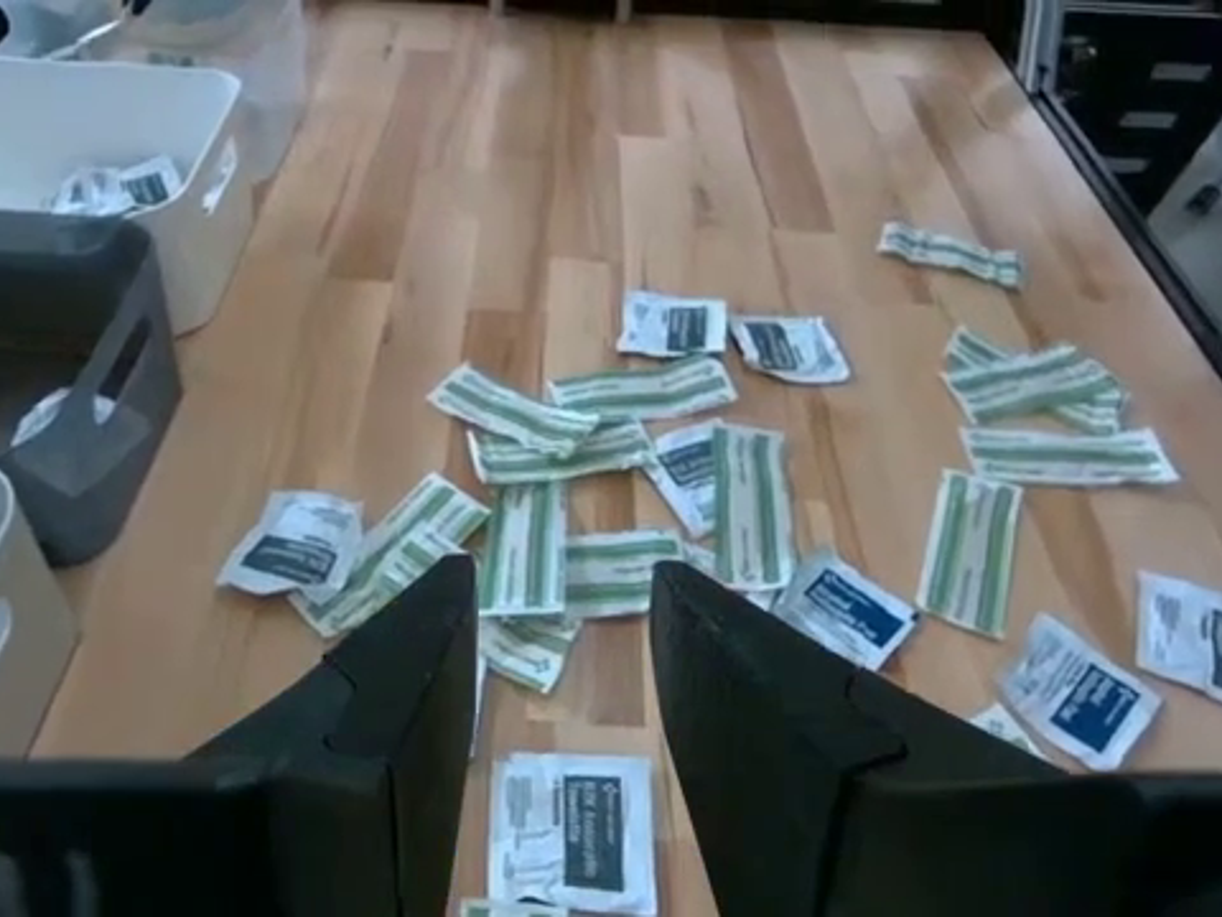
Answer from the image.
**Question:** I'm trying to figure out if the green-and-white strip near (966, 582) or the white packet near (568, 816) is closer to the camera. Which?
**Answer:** the white packet

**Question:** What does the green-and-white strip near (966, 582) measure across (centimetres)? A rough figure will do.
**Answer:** 4 centimetres

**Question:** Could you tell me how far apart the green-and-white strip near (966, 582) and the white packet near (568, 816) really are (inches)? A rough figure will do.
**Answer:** 8 inches

